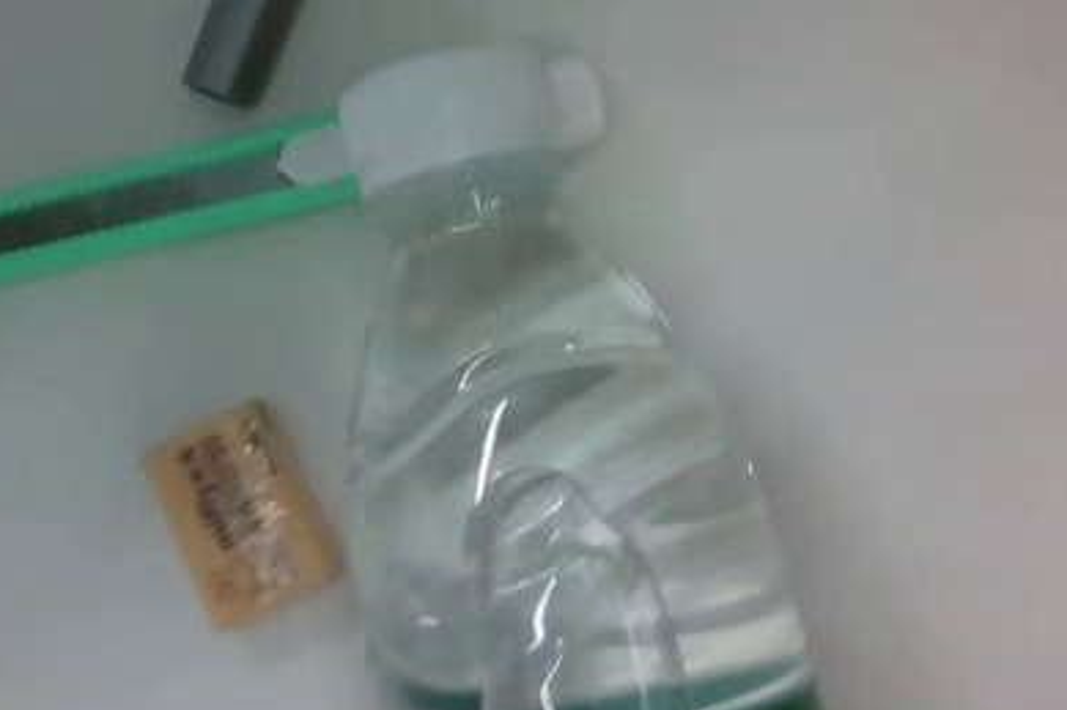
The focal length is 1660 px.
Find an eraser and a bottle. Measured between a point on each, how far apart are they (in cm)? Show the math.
Eraser: pixel (231, 492), depth ≈ 26.6 cm
Bottle: pixel (591, 667), depth ≈ 21.2 cm
Gap in the image plane ≈ 5.0 cm
Depth gap = 26.6 - 21.2 = 5.4 cm
Total distance = √(gap in the image plane² + depth gap²) = √(5.0² + 5.4²) = 7.4 cm
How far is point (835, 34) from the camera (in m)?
0.269
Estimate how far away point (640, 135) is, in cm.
27.2
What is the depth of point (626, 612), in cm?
21.4
